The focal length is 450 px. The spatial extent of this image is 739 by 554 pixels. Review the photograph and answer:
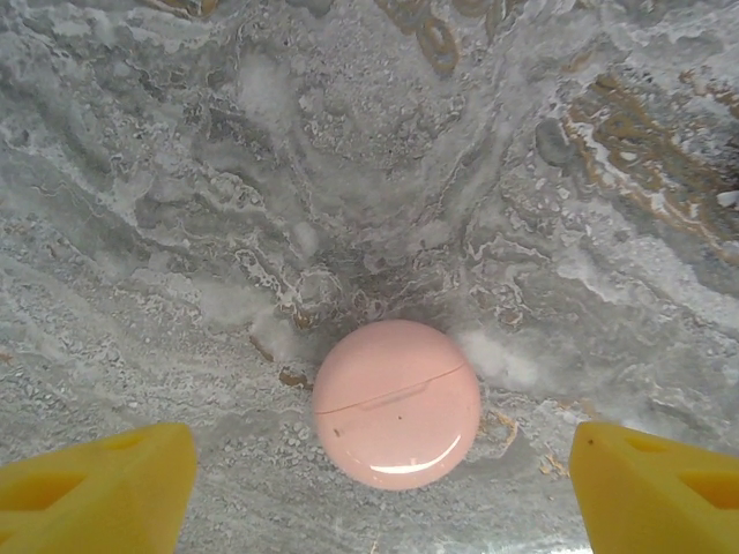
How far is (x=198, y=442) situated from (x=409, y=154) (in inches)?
4.52

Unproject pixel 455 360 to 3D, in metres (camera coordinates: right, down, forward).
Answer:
(0.023, 0.024, 0.129)

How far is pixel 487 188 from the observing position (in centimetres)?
14.4

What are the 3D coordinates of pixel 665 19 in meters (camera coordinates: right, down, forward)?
(0.093, -0.083, 0.143)

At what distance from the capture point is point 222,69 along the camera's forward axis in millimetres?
140

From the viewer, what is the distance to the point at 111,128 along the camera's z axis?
0.458 ft

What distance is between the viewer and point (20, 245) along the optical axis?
0.141 meters

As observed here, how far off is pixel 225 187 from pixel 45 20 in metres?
0.074

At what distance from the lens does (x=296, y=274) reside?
144 millimetres

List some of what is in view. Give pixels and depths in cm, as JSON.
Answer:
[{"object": "closed pink case", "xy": [396, 404], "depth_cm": 12.5}]

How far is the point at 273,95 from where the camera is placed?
141 mm

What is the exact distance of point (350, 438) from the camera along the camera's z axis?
12.6 cm

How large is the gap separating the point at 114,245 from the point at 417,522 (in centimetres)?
13.3

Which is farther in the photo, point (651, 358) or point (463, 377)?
point (651, 358)

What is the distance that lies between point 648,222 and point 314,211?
4.26 inches

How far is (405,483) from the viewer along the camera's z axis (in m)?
0.130
